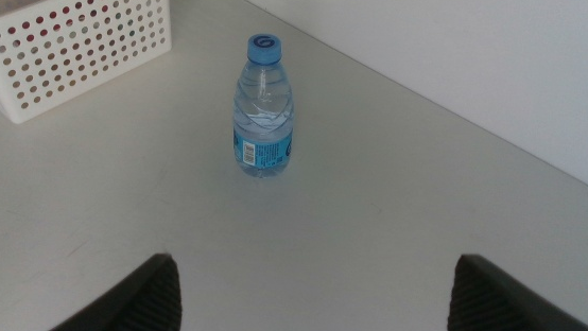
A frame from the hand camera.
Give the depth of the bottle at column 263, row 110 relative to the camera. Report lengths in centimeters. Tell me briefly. Roughly 48.1 cm.
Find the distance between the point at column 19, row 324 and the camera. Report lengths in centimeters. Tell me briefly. The point at column 19, row 324 sits about 41.9 cm away.
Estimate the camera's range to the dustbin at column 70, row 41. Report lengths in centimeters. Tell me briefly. That's 55.6 cm.
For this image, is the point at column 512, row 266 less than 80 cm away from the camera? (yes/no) Yes.
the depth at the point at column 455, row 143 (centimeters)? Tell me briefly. Depth: 61.4 cm.
